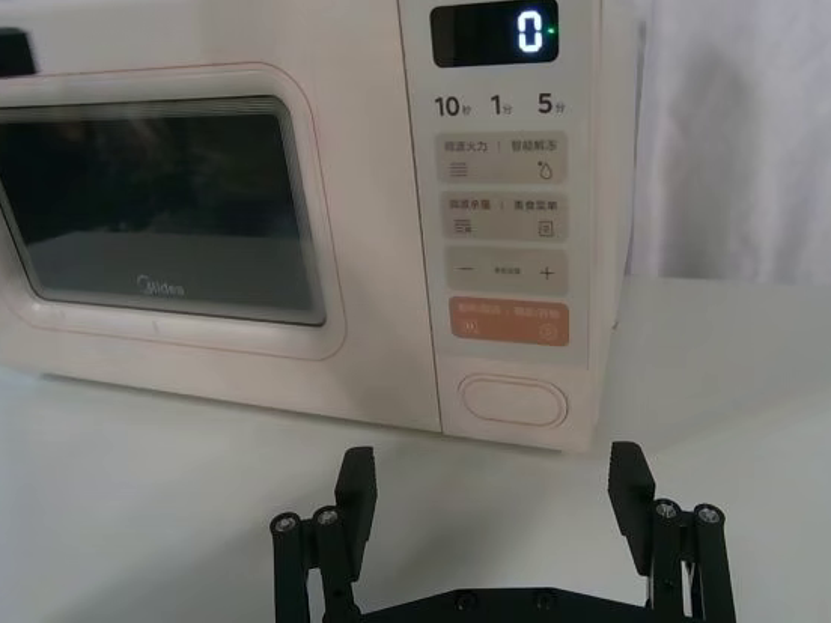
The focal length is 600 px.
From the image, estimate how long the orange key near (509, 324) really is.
Probably 6 cm.
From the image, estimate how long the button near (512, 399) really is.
Probably 6 cm.
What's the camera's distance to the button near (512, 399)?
Depth: 31 cm.
